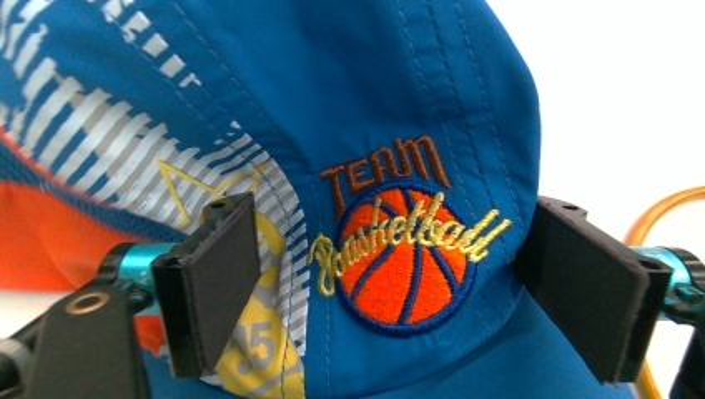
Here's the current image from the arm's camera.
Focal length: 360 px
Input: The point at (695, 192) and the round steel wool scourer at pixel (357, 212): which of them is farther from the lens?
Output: Can't see any round steel wool scourer
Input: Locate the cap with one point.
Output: (350, 167)
